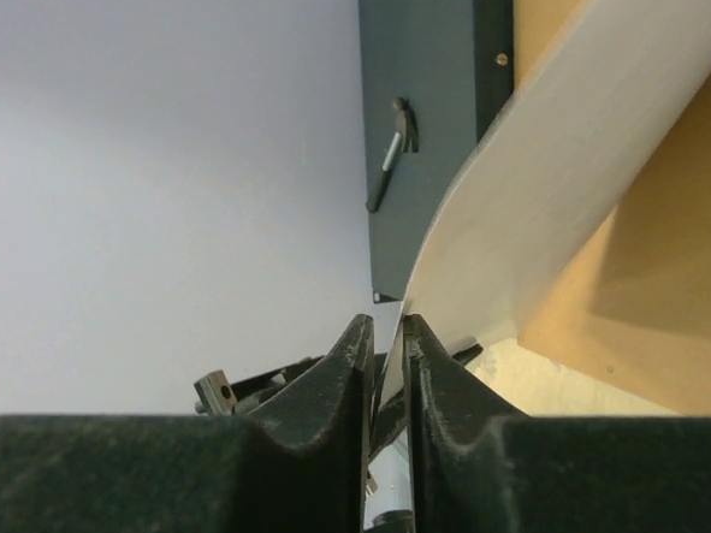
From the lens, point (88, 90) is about 0.640 m away.
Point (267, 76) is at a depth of 0.698 m.
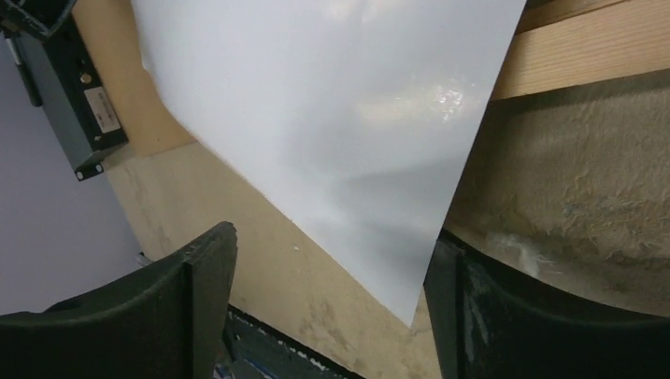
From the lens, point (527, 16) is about 0.103 m away.
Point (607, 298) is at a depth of 0.124 m.
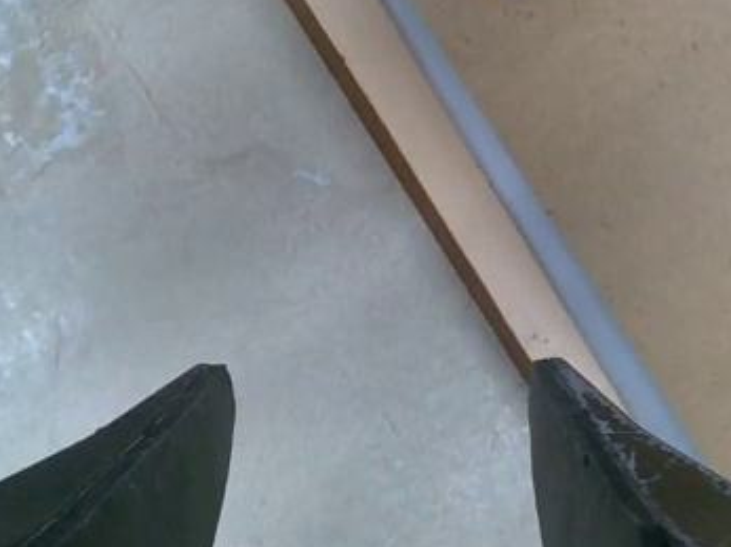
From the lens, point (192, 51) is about 0.216 m away.
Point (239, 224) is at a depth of 0.223 m.
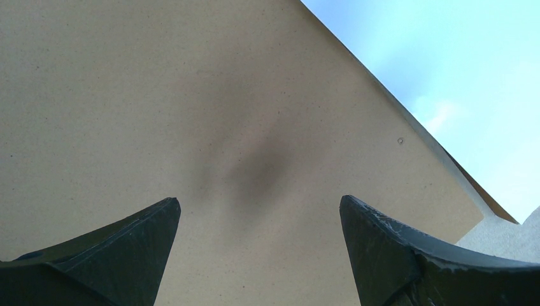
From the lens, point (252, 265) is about 0.219 m away.
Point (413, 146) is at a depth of 0.213 m.
